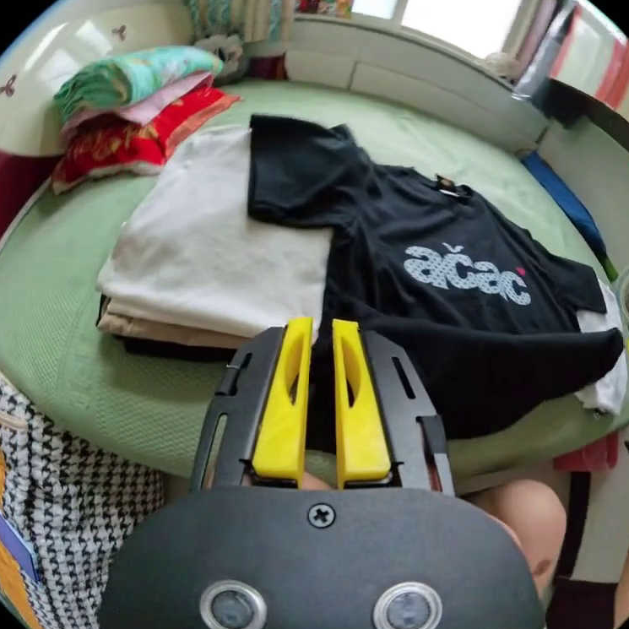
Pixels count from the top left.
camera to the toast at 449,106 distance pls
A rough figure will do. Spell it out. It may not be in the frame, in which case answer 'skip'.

skip

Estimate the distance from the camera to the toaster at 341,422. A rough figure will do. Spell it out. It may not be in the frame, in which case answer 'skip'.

skip

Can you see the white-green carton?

No

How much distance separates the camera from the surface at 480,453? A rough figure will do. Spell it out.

Two hundred thirty-three millimetres

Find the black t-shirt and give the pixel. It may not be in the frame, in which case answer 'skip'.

441,296

